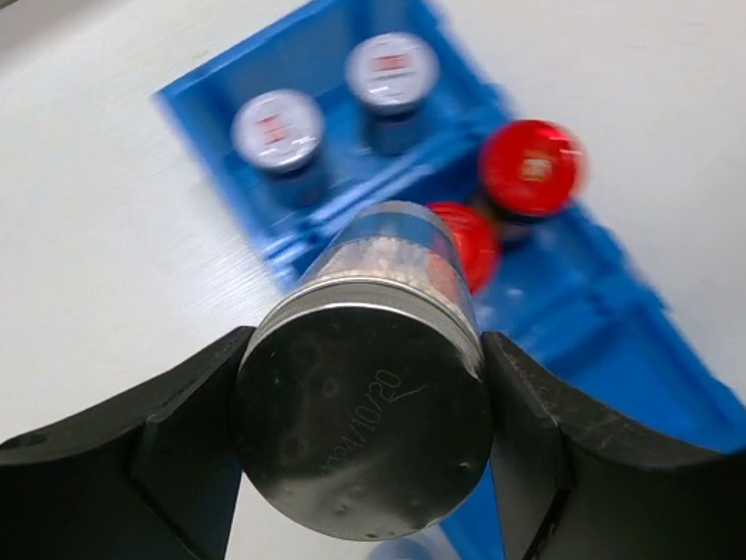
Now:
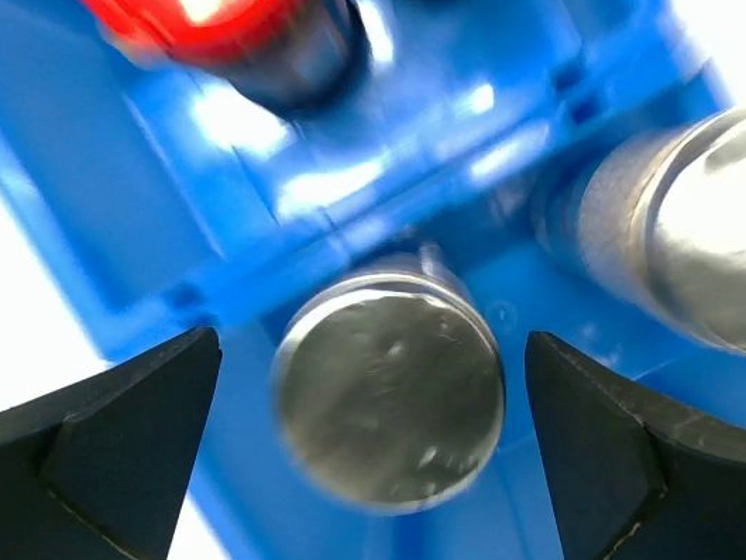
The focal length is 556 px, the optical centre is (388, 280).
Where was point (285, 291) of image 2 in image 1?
hidden
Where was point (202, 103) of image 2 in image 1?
hidden
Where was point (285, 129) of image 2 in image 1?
hidden
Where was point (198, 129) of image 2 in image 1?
hidden
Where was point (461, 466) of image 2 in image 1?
moved
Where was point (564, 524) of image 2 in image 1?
on the gripper
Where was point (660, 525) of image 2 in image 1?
on the gripper
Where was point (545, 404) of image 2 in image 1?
on the gripper
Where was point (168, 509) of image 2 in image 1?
on the gripper
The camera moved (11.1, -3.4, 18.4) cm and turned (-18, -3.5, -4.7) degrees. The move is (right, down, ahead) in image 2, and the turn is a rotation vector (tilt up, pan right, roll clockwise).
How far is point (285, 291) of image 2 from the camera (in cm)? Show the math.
In image 1: hidden, so can't triangulate
Depth ≈ 18.2 cm
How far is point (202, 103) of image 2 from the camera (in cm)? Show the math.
In image 1: hidden, so can't triangulate
Depth ≈ 28.2 cm
